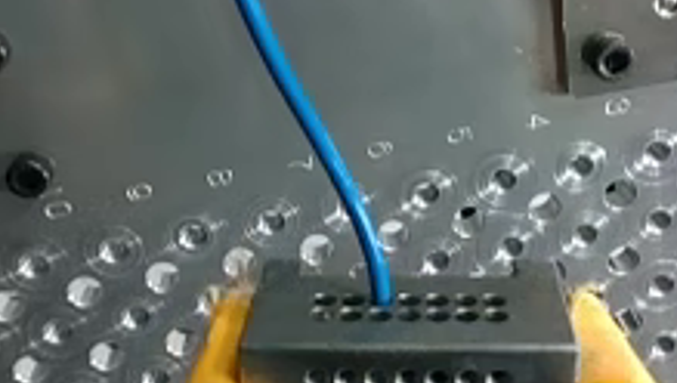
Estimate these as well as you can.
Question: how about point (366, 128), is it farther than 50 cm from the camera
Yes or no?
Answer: no

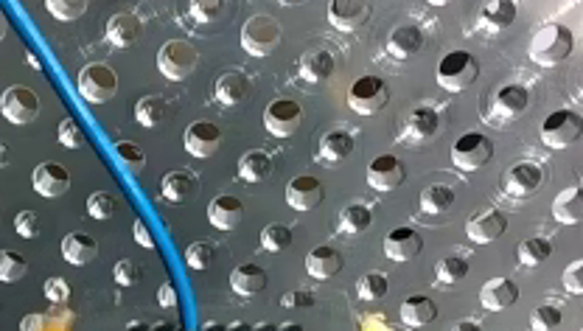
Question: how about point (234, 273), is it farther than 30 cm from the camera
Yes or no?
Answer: no

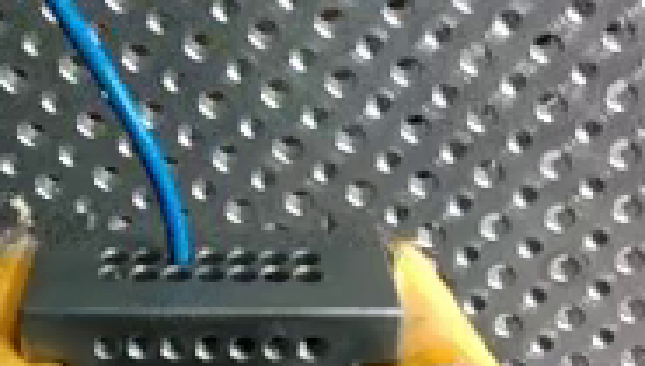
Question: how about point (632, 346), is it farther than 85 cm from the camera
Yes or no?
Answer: no

